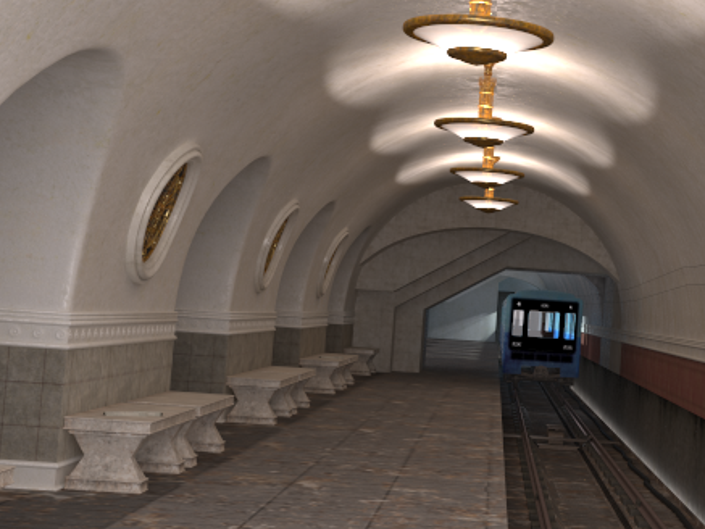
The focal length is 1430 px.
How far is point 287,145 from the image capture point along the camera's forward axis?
1522 centimetres

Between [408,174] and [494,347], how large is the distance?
32.8 m

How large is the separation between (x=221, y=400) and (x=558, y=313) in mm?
28003

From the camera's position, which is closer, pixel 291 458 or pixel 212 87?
pixel 212 87

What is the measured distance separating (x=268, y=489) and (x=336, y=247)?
12688 mm

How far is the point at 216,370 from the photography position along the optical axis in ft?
53.4

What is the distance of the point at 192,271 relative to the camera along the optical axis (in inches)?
642

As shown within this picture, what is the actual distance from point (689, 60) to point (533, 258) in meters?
19.9

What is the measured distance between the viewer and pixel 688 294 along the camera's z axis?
737 inches

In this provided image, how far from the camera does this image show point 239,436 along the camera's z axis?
14.8 meters

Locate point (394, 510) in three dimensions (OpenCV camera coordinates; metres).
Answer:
(0.30, 1.72, 10.12)

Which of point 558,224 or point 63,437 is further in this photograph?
point 558,224

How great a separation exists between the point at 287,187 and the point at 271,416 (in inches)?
106

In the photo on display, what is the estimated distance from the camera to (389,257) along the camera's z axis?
97.2 ft

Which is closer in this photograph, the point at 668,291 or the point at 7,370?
the point at 7,370

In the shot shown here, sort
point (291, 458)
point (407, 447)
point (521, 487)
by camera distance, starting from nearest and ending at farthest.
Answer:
point (291, 458), point (407, 447), point (521, 487)

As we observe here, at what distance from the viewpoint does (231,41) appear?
1059 centimetres

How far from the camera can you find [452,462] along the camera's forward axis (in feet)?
44.2

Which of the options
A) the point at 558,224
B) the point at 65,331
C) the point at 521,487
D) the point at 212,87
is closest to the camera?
the point at 65,331

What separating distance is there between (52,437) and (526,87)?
25.5 feet

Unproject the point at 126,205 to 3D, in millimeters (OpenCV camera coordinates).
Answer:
(-1682, -448, 11075)

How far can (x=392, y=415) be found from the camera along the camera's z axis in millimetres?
18719

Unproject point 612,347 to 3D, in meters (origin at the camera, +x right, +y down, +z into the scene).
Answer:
(5.73, 1.85, 31.32)
